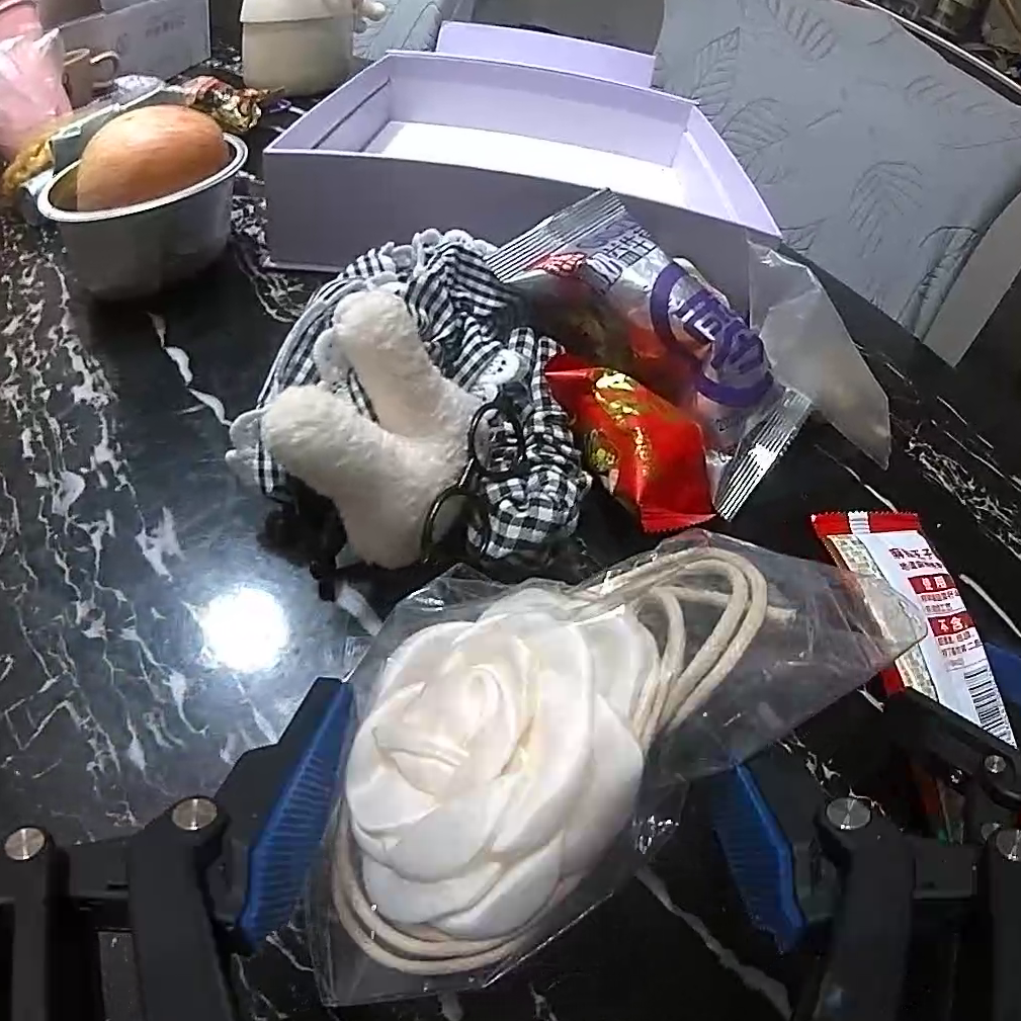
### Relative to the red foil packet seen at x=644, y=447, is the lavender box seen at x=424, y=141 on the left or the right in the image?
left

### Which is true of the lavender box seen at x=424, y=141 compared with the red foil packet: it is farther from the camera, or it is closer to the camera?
farther

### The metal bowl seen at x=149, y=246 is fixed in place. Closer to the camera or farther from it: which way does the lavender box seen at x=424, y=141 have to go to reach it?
closer

